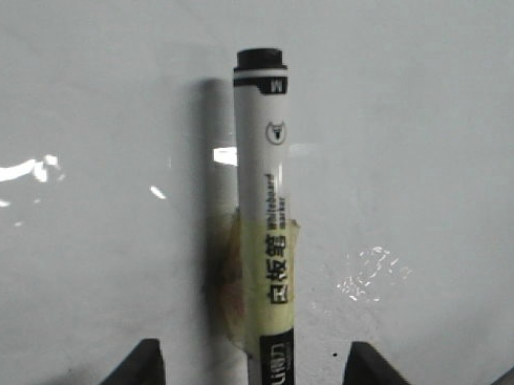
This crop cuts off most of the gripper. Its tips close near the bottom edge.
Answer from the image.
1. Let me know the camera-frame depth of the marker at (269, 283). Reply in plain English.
Maybe 5.9 in.
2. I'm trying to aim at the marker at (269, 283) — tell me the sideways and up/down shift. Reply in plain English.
Move 0.2 in to the right and 0.2 in up to align with the marker at (269, 283).
